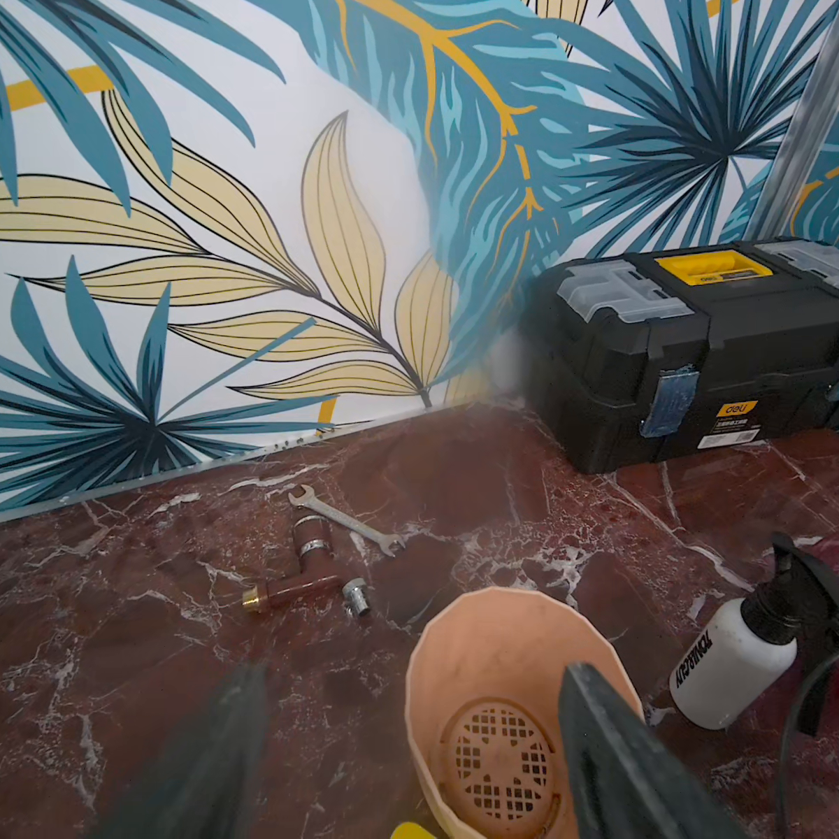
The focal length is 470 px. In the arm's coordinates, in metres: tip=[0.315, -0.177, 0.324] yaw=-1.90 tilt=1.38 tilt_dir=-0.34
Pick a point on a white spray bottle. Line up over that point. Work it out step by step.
White spray bottle: at (743, 651)
Where the gripper would land: below the image
Offset right in the image ≈ 0.234 m
Offset up in the image ≈ 0.115 m
Image right, in the arm's axes = (cos(yaw), sin(yaw)) = (cos(-1.90), sin(-1.90)) = (-0.323, -0.946)
Image up, in the arm's axes = (-sin(yaw), cos(yaw)) = (0.946, -0.323)
Move = offset right × image right + offset up × image up = 0.234 × (-0.323, -0.946) + 0.115 × (0.946, -0.323) = (0.033, -0.259) m
Goal = tip + move = (0.315, -0.177) + (0.033, -0.259) = (0.348, -0.436) m
Length of the move = √(0.033² + (-0.259)²) = 0.261 m
Lined up before the move (within 0.02 m)? 0.261 ≥ 0.02, so no
